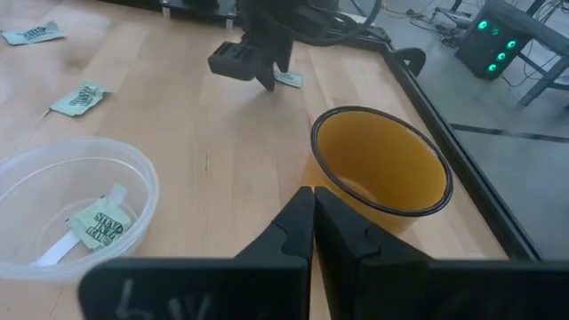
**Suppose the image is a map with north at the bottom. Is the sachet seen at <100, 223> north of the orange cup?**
Yes

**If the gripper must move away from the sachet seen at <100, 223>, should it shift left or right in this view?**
Right

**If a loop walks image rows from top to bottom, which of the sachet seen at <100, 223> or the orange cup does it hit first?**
The orange cup

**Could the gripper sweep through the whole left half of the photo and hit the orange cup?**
No

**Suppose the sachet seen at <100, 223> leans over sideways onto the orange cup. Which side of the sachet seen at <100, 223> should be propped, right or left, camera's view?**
Right

